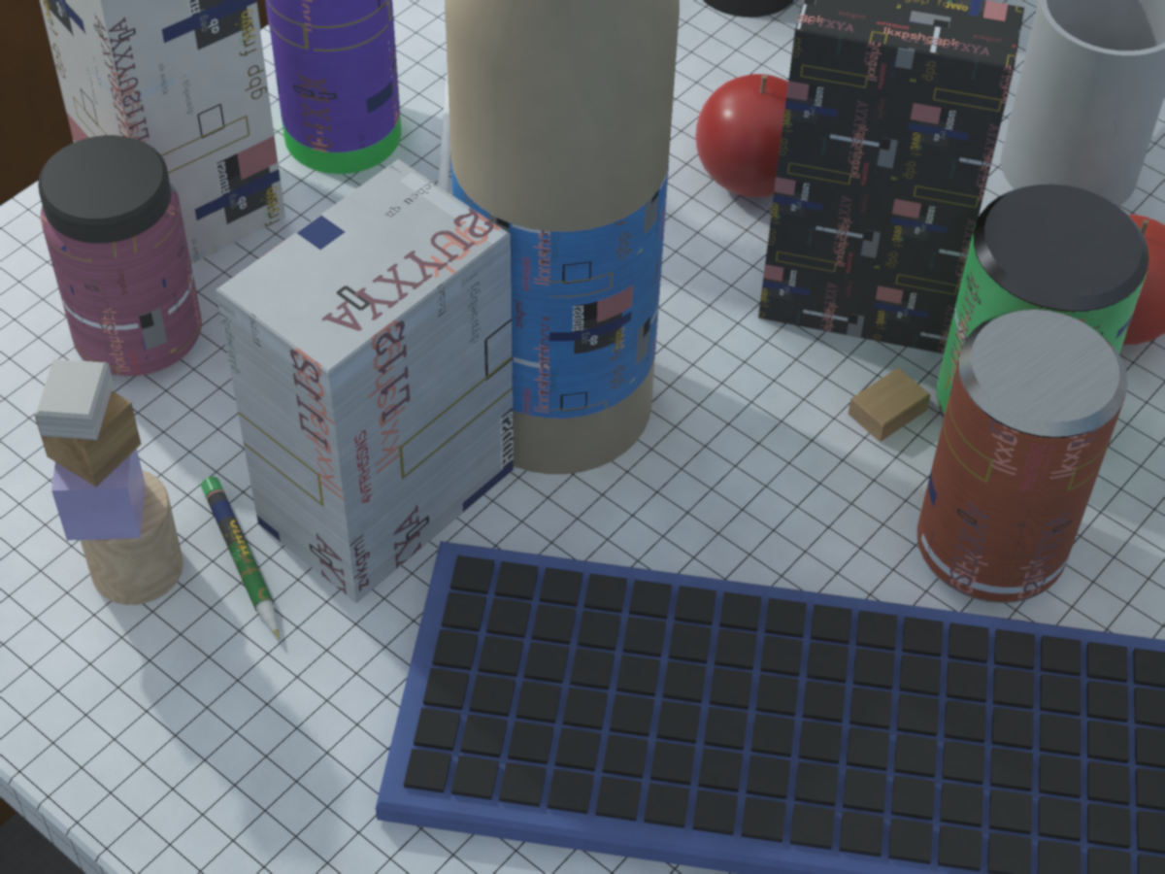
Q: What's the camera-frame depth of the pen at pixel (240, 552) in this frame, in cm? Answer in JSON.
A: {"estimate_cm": 87.3}
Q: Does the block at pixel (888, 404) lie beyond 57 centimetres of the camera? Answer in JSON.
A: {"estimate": true}
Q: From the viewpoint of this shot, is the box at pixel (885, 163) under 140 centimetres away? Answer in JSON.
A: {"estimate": true}
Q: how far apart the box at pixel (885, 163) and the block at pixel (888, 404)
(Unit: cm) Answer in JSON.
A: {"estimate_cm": 11.4}
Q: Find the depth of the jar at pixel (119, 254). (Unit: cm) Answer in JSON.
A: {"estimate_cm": 87.6}
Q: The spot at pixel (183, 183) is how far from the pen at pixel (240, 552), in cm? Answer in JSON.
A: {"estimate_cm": 18.9}
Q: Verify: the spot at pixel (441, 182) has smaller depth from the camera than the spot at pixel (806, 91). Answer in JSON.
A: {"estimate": false}
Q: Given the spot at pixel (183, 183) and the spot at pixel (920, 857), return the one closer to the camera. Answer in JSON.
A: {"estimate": "spot at pixel (920, 857)"}
